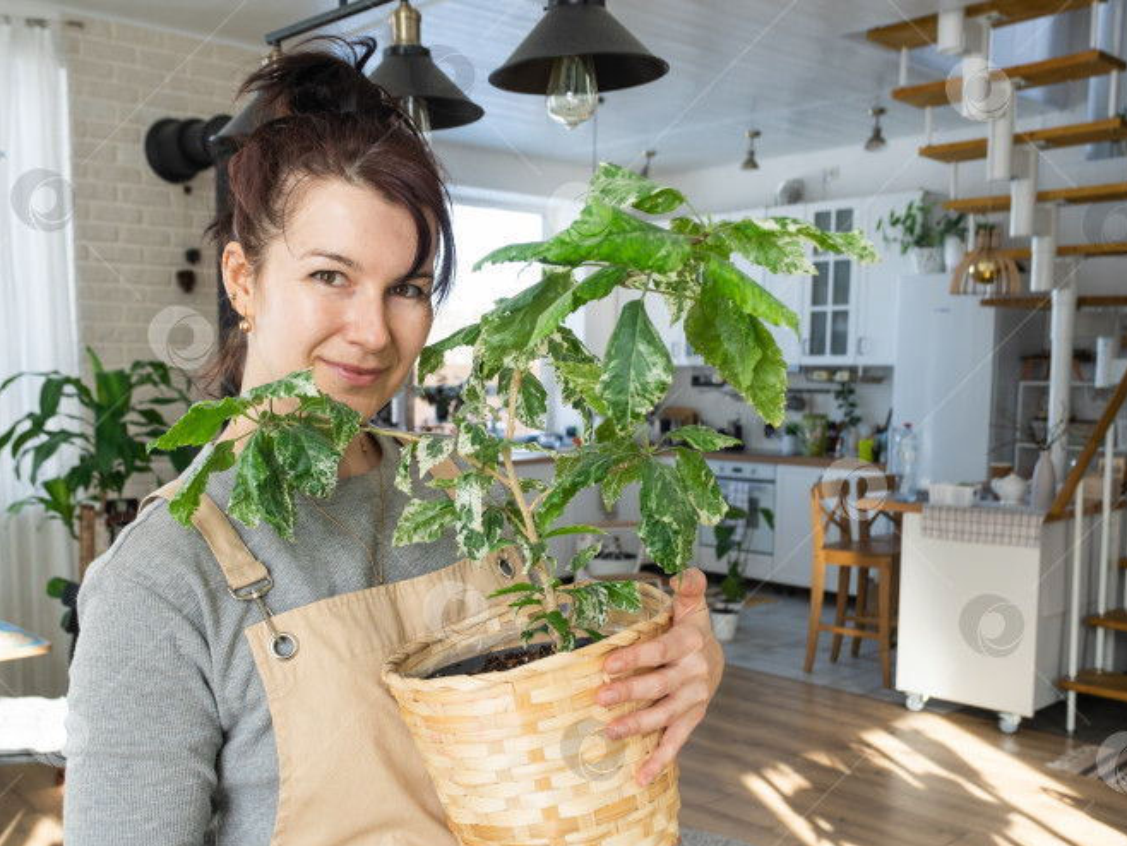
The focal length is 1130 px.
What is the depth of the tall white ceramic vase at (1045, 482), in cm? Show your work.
Edges: (1046, 449), (1042, 514)
Physical size ≈ 26.2 cm
Size in the image = √((1046 - 1042)² + (514 - 449)²) = 65 px
Distance = focal length × physical size / size in the image = 1130 × 26.2 / 65 = 455.5 cm
